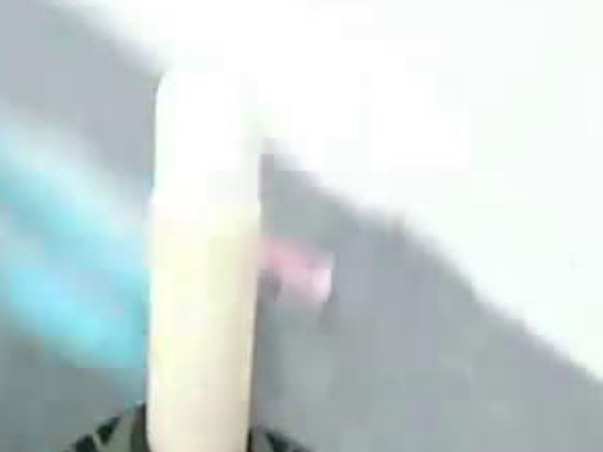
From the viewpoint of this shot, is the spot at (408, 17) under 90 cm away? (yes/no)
yes

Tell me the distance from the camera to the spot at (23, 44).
54 cm

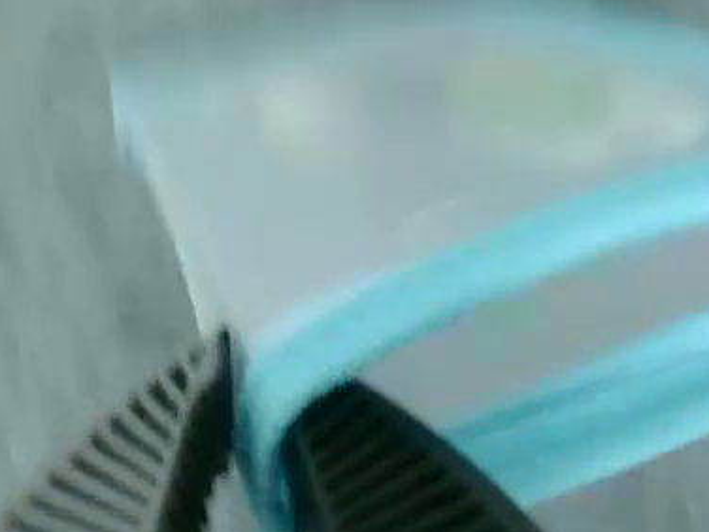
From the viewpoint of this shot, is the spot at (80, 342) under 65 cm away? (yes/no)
yes

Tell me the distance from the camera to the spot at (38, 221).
28 cm

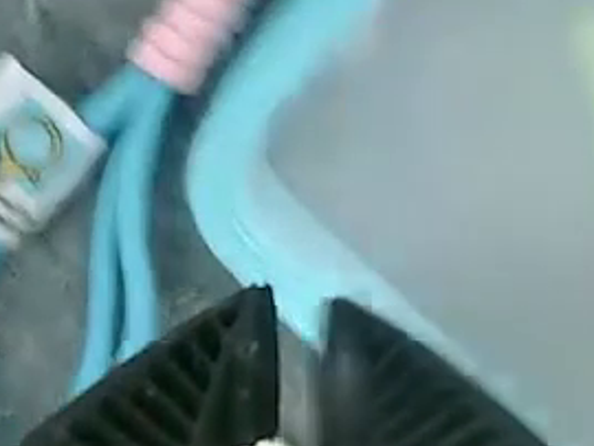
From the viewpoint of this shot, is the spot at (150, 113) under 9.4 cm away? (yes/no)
no

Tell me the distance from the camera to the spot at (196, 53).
20 cm

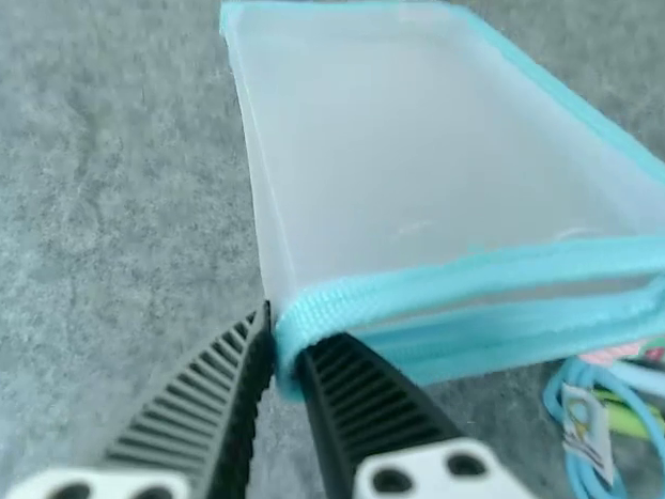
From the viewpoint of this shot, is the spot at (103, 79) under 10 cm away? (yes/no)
no

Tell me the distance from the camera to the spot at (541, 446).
20 cm

